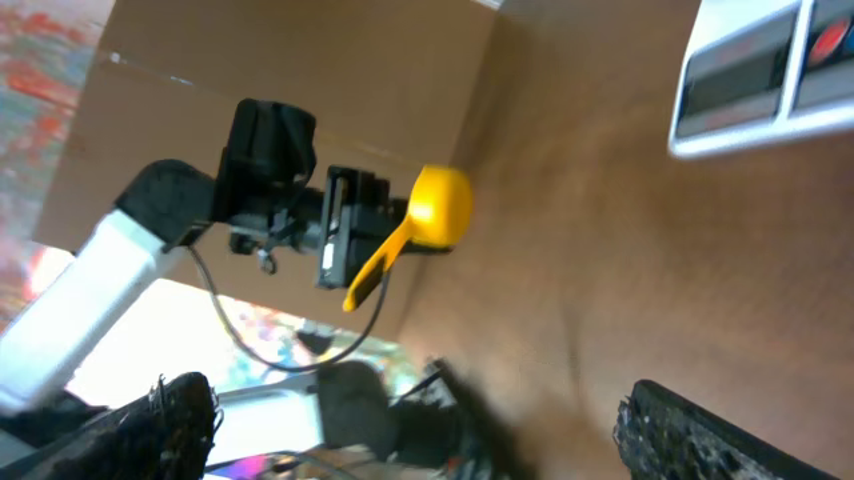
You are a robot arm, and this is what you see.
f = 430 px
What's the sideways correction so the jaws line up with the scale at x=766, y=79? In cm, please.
About 17.6 centimetres right.
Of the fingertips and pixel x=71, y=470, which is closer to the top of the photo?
The fingertips are closer to the top edge than pixel x=71, y=470.
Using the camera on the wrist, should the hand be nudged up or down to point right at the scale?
I'd say up.
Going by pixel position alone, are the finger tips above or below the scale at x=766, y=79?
The finger tips appear below the scale at x=766, y=79 in the photo.
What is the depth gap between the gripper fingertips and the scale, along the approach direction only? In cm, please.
Approximately 16.5 centimetres.
